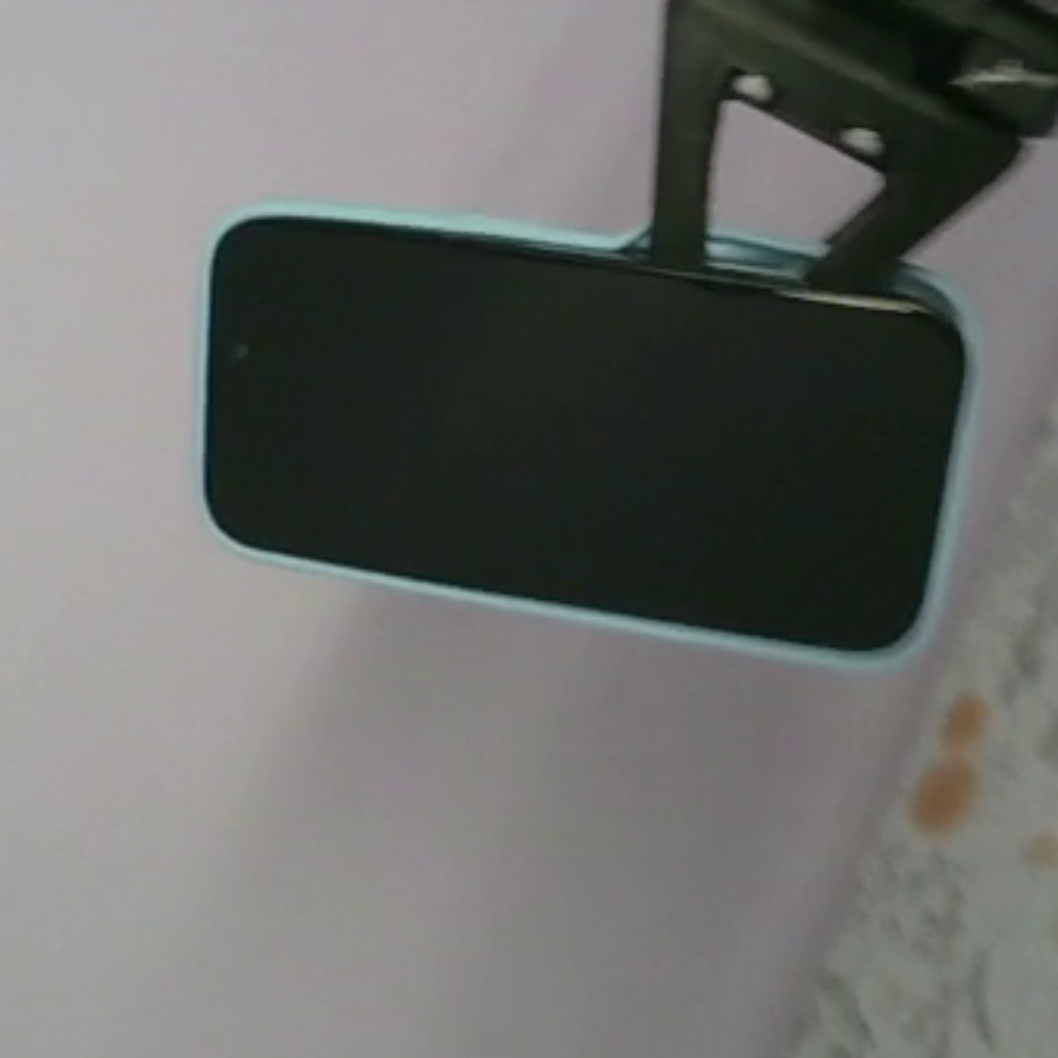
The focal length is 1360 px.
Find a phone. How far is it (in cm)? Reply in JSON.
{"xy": [536, 424], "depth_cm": 26.0}
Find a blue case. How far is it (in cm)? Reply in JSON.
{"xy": [740, 251], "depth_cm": 25.9}
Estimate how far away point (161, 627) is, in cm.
51.4
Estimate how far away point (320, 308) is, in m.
0.26
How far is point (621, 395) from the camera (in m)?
0.26
